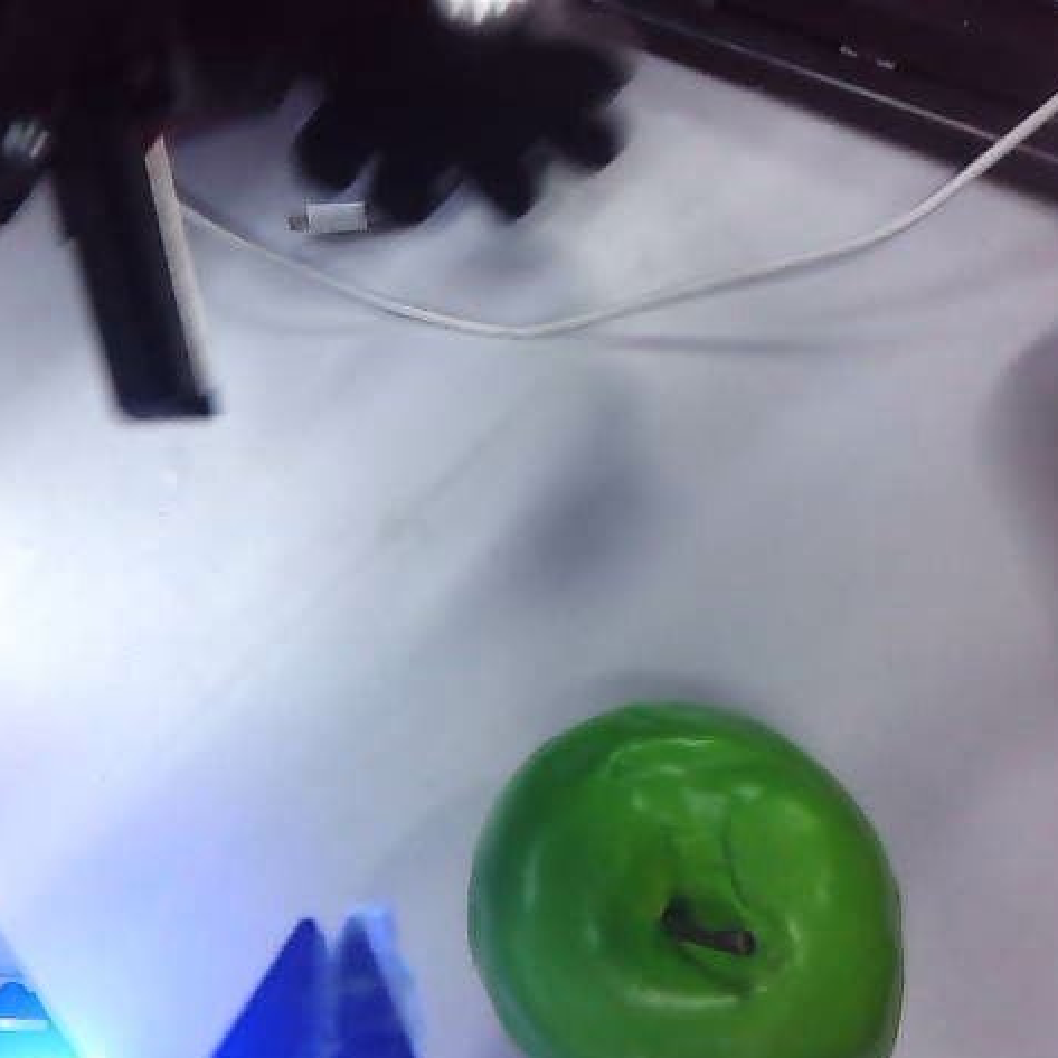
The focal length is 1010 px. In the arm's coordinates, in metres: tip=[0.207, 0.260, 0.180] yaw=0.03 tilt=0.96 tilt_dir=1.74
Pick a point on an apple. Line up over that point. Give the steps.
Apple: pixel (685, 907)
Going straight down, the gripper lands at: (478, 945)
Offset right in the image ≈ 0.037 m
Offset up in the image ≈ 0.007 m
Image right, in the arm's axes = (cos(yaw), sin(yaw)) = (cos(0.03), sin(0.03)) = (1.000, 0.030)
Image up, in the arm's axes = (-sin(yaw), cos(yaw)) = (-0.030, 1.000)
Move = offset right × image right + offset up × image up = 0.037 × (1.000, 0.030) + 0.007 × (-0.030, 1.000) = (0.037, 0.008) m
New position = tip + move = (0.207, 0.260) + (0.037, 0.008) = (0.244, 0.268) m
Length of the move = √(0.037² + 0.008²) = 0.038 m
Lined up before moving (within 0.02 m)? 0.038 ≥ 0.02, so no
